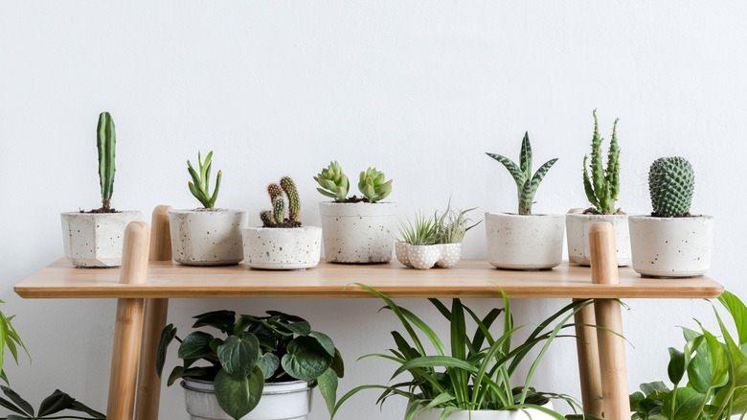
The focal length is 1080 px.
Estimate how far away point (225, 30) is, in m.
1.71
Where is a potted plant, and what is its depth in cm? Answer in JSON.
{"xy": [599, 201], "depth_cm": 157.7}
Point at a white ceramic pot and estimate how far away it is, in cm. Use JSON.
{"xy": [671, 245], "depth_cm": 144.4}
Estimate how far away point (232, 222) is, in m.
1.59
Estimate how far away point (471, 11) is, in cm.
171.3
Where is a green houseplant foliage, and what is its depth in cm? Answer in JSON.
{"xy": [602, 175], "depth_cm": 156.9}
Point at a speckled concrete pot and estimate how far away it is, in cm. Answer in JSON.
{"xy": [95, 237], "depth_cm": 153.2}
